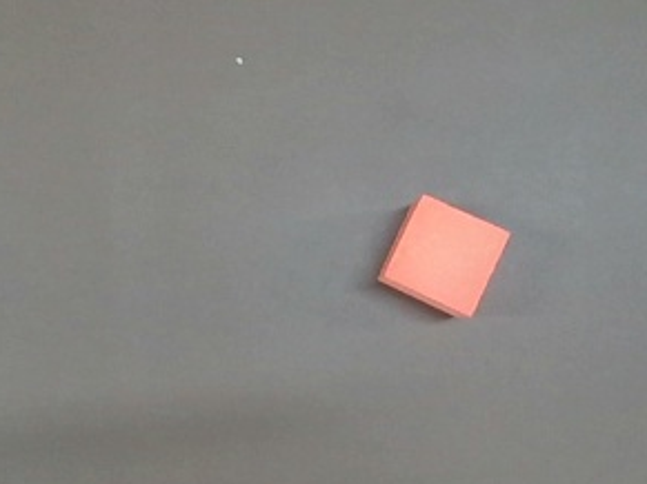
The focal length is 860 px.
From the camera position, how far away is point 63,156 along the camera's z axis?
0.619 m

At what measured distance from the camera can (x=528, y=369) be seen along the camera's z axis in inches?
24.00

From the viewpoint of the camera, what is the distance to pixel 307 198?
0.618 m

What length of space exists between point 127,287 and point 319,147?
0.555ft

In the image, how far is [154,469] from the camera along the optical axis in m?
0.602

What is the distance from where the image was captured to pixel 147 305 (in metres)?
0.611

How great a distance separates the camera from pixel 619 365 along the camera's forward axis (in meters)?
0.610

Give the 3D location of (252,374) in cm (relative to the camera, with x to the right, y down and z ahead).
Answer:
(-5.1, 9.5, 60.8)

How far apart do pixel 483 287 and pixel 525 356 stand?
86 mm

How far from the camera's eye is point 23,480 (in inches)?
23.66

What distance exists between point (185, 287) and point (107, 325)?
0.063 meters

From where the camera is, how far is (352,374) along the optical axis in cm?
60.9

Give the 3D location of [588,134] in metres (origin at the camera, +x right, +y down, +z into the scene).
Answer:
(0.185, -0.074, 0.622)

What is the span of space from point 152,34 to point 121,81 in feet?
0.132

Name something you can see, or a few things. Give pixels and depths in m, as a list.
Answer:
- orange cube [445,256]: 0.557 m
